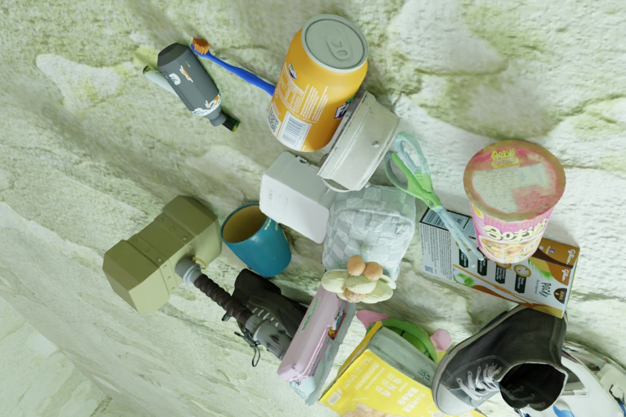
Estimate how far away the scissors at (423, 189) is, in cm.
70.6
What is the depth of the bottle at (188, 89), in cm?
78.3
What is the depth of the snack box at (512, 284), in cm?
76.4
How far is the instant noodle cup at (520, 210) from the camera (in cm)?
64.5
